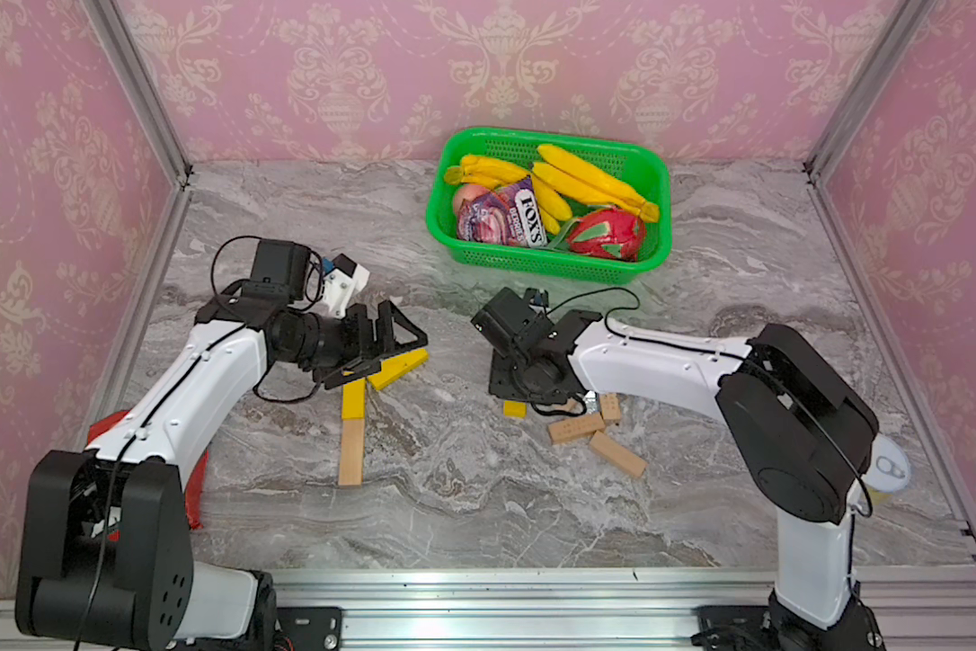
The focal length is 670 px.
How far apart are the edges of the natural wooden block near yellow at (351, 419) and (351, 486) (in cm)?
8.6
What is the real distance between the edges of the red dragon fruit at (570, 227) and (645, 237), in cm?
11.4
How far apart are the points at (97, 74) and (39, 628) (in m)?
0.807
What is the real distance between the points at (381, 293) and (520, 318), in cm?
36.3
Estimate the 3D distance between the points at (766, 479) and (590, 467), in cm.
38.8
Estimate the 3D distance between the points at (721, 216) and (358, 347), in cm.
71.8
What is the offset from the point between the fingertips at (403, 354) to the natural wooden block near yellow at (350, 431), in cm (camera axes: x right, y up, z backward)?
-7.7, -11.6, -6.8
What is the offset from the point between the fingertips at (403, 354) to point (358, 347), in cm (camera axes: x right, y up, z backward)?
-4.1, 2.6, 9.7
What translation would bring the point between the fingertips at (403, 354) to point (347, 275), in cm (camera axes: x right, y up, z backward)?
-6.6, 10.1, 2.6
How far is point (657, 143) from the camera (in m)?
1.231
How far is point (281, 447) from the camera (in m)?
0.904
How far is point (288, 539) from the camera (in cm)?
83.1
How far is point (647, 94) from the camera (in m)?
1.136
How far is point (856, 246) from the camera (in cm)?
116.9
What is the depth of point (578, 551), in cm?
82.0
